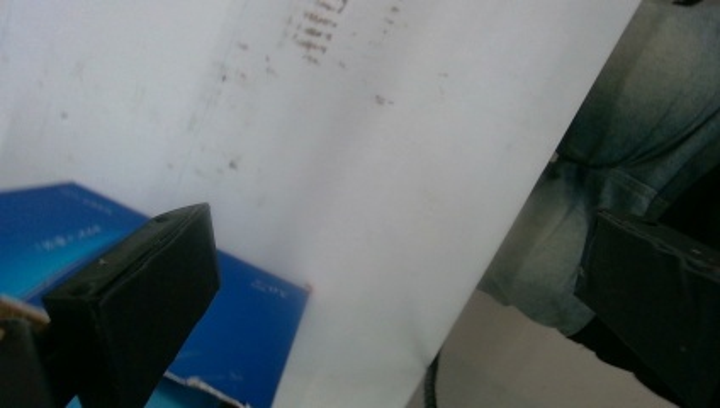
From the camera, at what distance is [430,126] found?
1.080ft

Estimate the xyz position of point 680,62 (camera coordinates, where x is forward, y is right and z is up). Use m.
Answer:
(0.401, 0.350, 0.156)

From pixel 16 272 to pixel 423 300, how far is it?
1.003 ft

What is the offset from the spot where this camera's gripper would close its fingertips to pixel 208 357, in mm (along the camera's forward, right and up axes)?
(116, -105, -89)

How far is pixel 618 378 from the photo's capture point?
112.0 cm

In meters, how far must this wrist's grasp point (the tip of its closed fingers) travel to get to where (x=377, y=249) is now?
0.24

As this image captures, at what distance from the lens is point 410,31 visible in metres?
0.31

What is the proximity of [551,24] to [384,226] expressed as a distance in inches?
8.92

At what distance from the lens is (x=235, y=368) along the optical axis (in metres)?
0.23

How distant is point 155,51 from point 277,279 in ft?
0.75

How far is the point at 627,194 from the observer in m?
0.43

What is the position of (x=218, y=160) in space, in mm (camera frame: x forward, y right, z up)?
(335, -129, 40)

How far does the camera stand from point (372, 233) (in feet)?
1.15

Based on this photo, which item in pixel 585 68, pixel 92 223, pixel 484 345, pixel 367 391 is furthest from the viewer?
pixel 484 345

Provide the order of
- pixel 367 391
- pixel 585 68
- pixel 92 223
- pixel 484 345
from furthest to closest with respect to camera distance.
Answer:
pixel 484 345, pixel 367 391, pixel 585 68, pixel 92 223

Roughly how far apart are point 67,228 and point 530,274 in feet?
1.55

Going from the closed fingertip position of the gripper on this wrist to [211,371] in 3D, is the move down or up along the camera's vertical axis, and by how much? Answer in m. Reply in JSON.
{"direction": "down", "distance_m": 0.093}

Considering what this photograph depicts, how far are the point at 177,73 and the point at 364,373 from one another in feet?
1.10

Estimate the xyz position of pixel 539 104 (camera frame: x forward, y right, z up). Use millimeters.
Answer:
(326, 159, 89)

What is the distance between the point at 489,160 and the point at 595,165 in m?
0.22

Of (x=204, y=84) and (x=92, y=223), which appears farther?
(x=204, y=84)

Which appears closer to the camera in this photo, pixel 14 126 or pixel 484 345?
pixel 14 126

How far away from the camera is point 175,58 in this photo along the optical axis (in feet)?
1.04

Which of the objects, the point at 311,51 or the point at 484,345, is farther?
the point at 484,345

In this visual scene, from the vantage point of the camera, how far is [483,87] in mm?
323

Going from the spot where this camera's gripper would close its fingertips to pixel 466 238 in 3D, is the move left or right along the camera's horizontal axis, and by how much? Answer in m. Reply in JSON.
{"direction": "right", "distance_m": 0.091}

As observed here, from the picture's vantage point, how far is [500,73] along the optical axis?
1.051 feet
